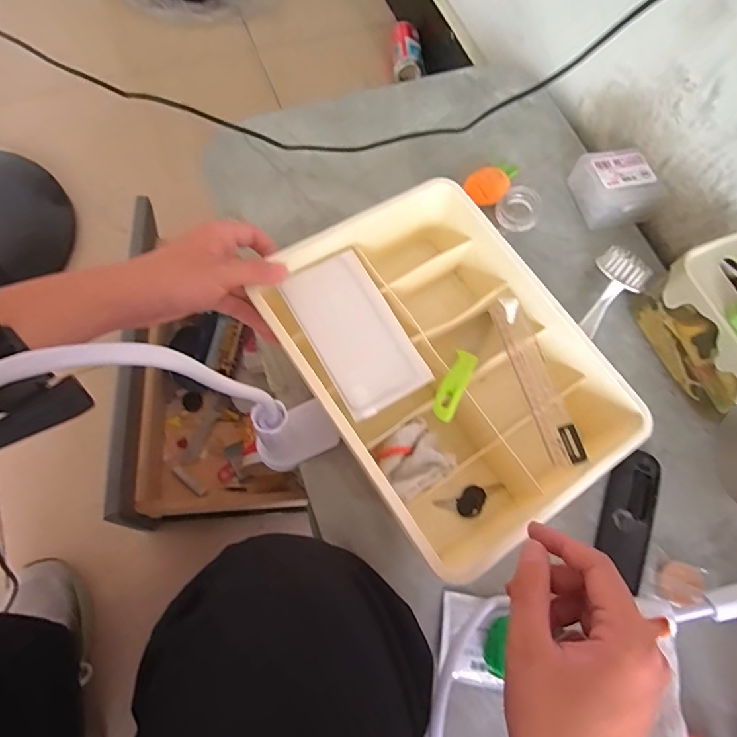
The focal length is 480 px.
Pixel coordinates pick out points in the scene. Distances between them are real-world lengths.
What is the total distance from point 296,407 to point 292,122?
39.5cm

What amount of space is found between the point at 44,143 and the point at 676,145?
101.9cm

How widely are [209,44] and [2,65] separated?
38.6cm

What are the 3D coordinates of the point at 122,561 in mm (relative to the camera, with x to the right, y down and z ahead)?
(-388, 304, 759)

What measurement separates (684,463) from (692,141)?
1.161 feet

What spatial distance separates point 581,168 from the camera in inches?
23.41

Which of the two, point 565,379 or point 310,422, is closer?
point 565,379

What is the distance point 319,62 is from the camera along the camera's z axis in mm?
1052

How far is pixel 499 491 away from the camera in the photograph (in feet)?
1.507

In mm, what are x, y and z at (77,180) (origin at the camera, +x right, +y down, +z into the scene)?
(-528, -341, 873)

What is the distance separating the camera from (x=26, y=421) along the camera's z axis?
333 mm

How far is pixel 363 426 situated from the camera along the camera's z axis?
0.407m

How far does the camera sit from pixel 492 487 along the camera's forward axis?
1.508ft

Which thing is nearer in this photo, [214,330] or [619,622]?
[619,622]

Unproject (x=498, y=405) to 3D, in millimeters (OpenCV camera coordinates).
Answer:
(132, 37, 488)

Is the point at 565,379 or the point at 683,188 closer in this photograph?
the point at 565,379

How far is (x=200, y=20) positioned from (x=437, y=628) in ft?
3.893

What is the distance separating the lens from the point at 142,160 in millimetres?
831

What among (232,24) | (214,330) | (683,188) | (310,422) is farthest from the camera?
(232,24)

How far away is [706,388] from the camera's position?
50.0cm

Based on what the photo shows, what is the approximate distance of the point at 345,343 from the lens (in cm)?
50.0

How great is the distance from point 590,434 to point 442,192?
0.282 metres

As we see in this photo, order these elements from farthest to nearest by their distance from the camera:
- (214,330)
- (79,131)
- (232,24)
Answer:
1. (232,24)
2. (79,131)
3. (214,330)
